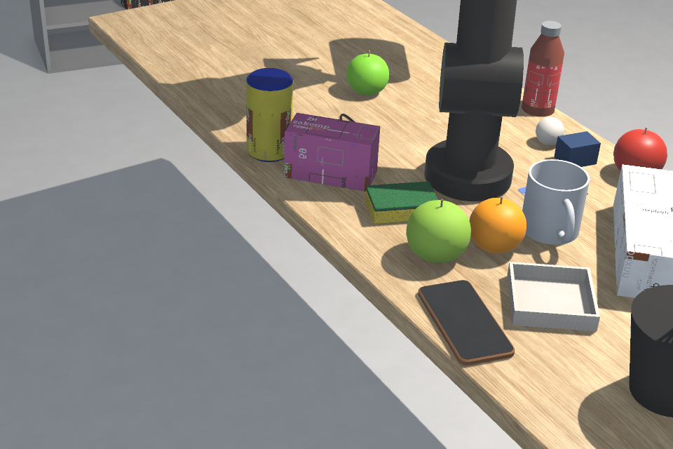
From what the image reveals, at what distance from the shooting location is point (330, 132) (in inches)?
59.81

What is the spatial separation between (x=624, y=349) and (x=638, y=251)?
0.13 m

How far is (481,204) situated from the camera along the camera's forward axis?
140.7 cm

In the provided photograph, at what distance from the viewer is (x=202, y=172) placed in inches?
107.06

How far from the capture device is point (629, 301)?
1353mm

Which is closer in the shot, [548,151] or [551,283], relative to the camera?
[551,283]

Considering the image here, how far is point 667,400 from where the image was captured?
1.17 meters

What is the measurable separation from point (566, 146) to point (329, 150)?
35.5cm

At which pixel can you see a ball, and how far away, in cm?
(549, 130), 163.8 cm

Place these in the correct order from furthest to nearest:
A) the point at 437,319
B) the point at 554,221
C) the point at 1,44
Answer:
the point at 1,44
the point at 554,221
the point at 437,319

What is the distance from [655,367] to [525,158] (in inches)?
21.42

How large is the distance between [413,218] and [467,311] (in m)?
0.14

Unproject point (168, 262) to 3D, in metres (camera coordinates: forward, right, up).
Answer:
(2.403, -0.367, -0.084)

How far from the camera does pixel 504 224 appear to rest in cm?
138.1

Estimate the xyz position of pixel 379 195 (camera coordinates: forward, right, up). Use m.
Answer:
(1.480, 0.058, 0.039)

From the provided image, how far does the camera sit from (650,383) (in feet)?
3.83

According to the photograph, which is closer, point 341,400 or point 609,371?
point 609,371

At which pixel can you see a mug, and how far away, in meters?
(554,206), 1.415 meters

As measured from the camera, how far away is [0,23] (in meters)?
3.39
